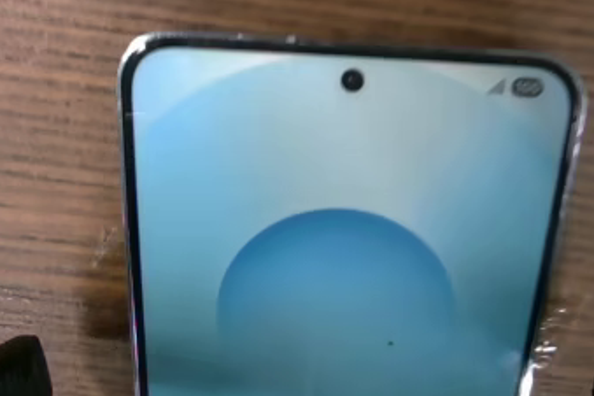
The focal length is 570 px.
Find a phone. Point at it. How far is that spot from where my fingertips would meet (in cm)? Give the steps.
Where the fingertips would meet: pixel (323, 368), depth ~ 9.5 cm
Phone: pixel (349, 172), depth ~ 9.0 cm
Ahead = object depth - fingertip depth = 9.0 - 9.5 = -0.5 cm
Right of the fingertips ~ 0.4 cm
Down from the fingertips ~ -3.3 cm
Distance = sqrt(ahead**2 + right**2 + down**2) = sqrt((-0.5)**2 + 0.4**2 + (-3.3)**2) = 3.4 cm
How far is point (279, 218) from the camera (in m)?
0.093
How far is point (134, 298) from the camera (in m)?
0.099
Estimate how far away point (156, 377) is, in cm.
10.3
